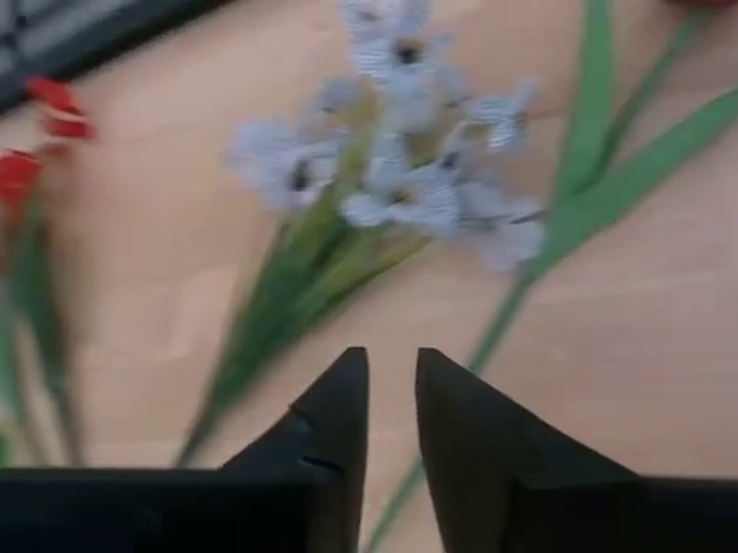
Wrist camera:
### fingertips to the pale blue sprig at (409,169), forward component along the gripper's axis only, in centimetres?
approximately 12.1 cm

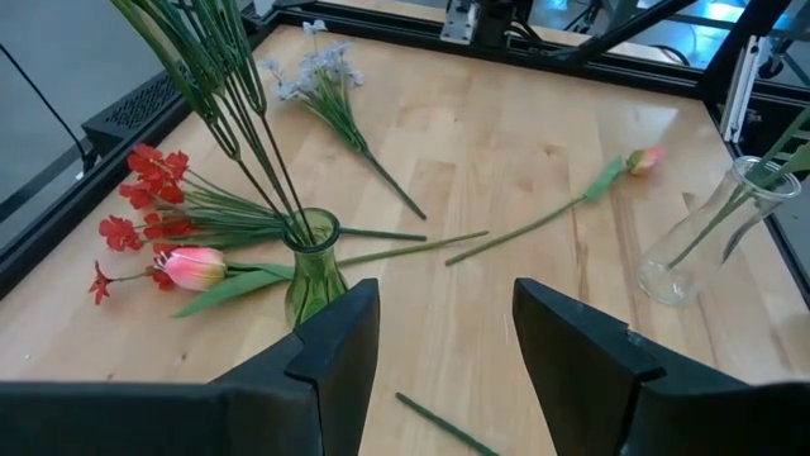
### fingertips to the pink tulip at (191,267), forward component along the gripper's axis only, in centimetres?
approximately 20.9 cm

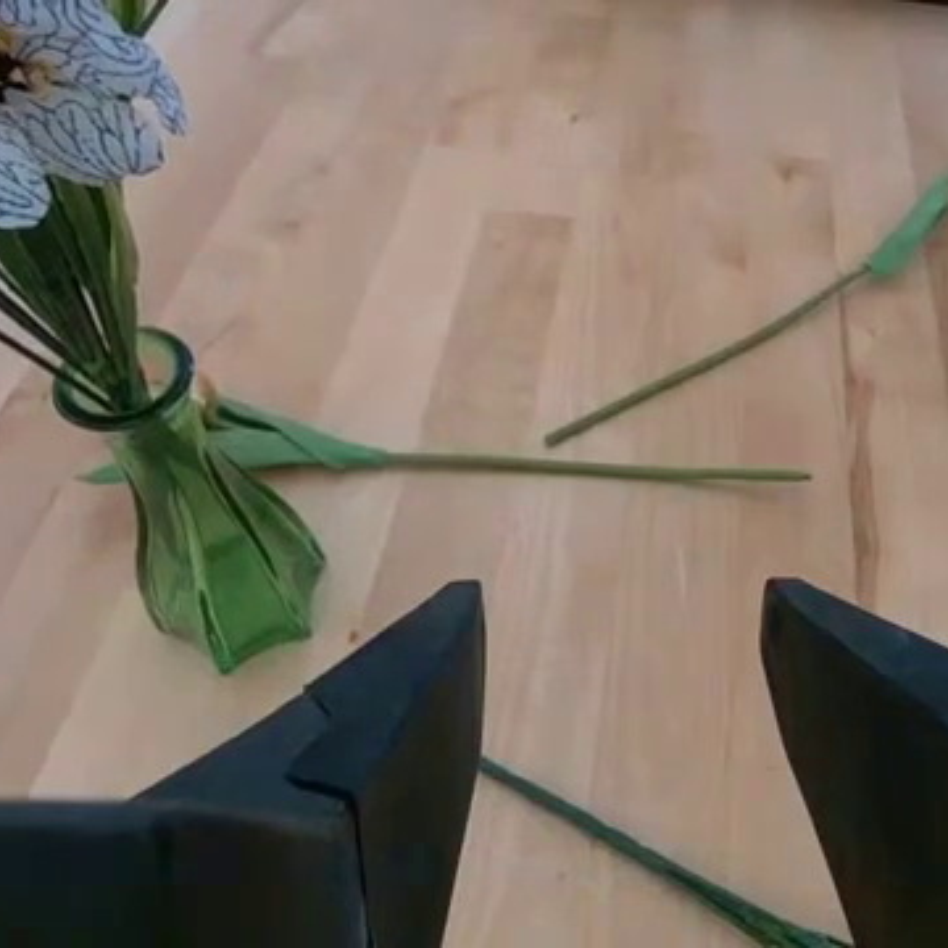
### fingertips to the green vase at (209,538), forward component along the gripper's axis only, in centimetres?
approximately 15.1 cm

